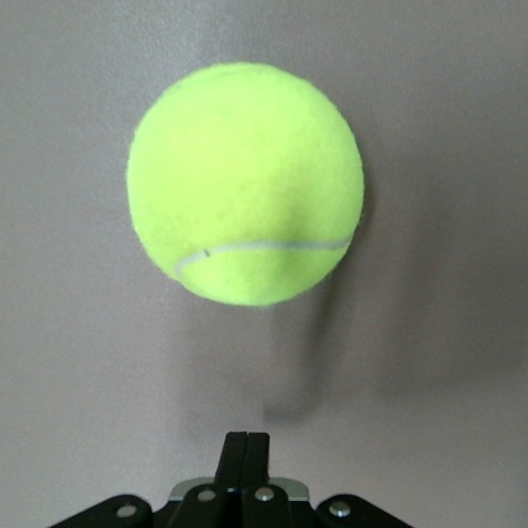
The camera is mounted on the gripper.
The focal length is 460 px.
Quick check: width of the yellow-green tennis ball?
2.8 inches

